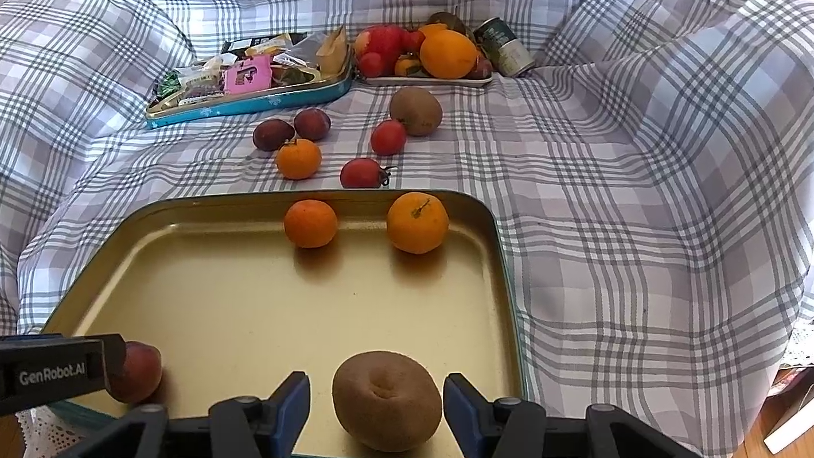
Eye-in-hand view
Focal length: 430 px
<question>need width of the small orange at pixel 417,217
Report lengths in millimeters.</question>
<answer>44 millimeters</answer>
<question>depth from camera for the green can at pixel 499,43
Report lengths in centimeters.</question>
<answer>55.4 centimeters</answer>
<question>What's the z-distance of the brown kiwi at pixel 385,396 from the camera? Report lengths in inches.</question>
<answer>7.1 inches</answer>
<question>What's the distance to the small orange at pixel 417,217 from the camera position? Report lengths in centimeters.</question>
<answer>29.6 centimeters</answer>
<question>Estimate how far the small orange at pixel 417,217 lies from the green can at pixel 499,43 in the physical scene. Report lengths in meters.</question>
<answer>0.426 meters</answer>
